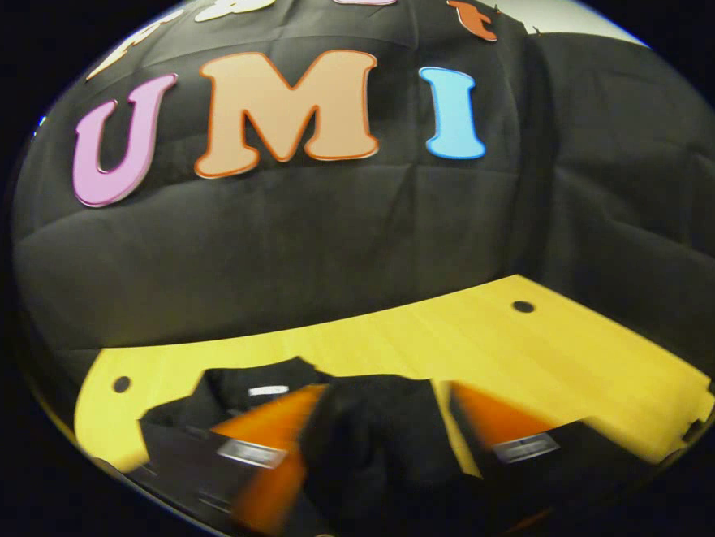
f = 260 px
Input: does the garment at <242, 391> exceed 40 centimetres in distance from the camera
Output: No.
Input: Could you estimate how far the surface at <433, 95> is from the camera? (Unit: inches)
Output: Roughly 15.2 inches.
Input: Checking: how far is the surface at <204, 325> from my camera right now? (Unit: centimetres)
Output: Roughly 44.5 centimetres.
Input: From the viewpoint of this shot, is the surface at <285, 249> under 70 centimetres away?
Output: Yes.
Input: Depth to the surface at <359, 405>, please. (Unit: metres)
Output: Roughly 0.284 metres.
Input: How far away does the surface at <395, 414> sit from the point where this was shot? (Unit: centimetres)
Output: Roughly 26.7 centimetres.
